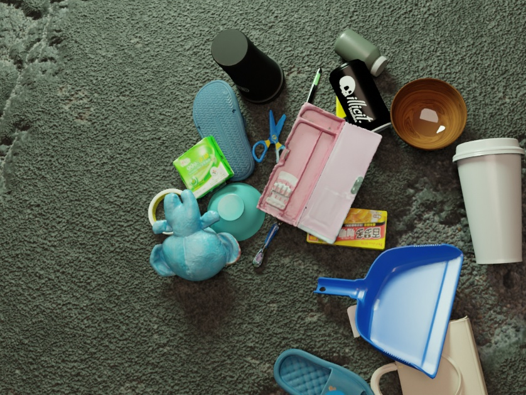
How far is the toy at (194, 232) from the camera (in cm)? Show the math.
Opposite edges: (189, 190), (189, 280)
Real size across the line of sight ≈ 17.5 cm
Size in the image = 280 - 190 = 90 px
Focal length ≈ 580 px
Distance from the camera = focal length * real size / size in the image = 580 * 17.5 / 90 = 112.8 cm
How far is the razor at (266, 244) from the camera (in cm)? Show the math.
Opposite edges: (277, 221), (254, 267)
Real size across the line of sight ≈ 10.1 cm
Size in the image = sqrt((277 - 254)^2 + (267 - 221)^2) = 51 px
Distance from the camera = focal length * real size / size in the image = 580 * 10.1 / 51 = 114.9 cm
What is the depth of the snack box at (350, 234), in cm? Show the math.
Opposite edges: (307, 233), (385, 240)
Real size across the line of sight ≈ 15.4 cm
Size in the image = sqrt((385 - 307)^2 + (240 - 233)^2) = 78 px
Distance from the camera = focal length * real size / size in the image = 580 * 15.4 / 78 = 114.5 cm
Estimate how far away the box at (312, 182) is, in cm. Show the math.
Opposite edges: (343, 119), (295, 226)
Real size across the line of sight ≈ 22.8 cm
Size in the image = sqrt((343 - 295)^2 + (226 - 119)^2) = 117 px
Distance from the camera = focal length * real size / size in the image = 580 * 22.8 / 117 = 113.0 cm
